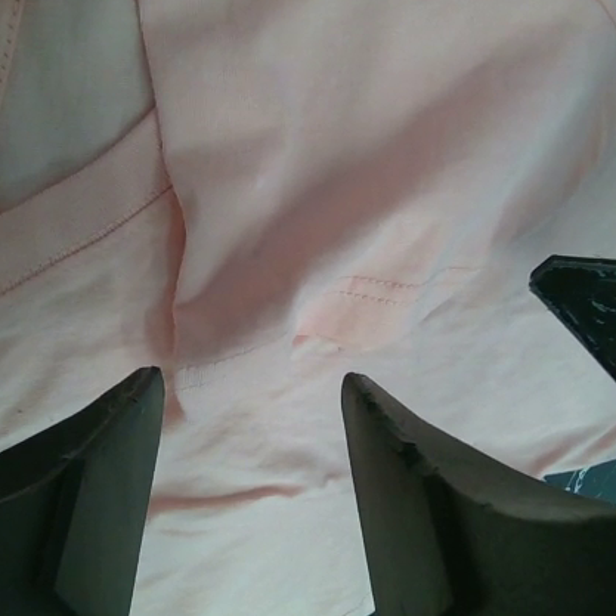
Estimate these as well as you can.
Distance from the end of the fingers to the fabric at (x=254, y=173), please.
1. 0.03 m 2. 0.06 m 3. 0.13 m
2. 0.06 m

